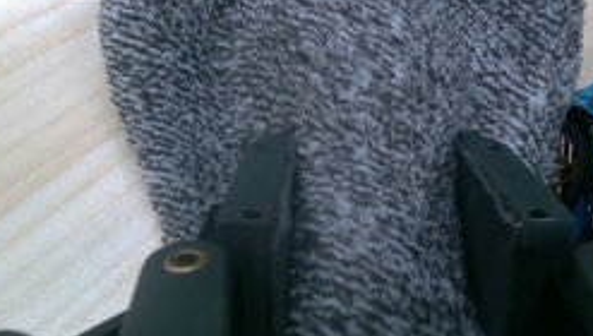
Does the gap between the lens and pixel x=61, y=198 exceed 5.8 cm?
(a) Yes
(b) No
(a)
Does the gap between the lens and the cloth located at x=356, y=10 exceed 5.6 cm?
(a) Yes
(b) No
(a)
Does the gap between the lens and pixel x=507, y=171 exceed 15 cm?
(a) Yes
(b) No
(b)
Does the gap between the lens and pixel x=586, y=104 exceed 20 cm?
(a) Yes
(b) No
(b)
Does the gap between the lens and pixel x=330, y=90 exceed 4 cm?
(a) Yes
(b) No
(a)
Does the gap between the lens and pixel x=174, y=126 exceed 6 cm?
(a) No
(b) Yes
(b)
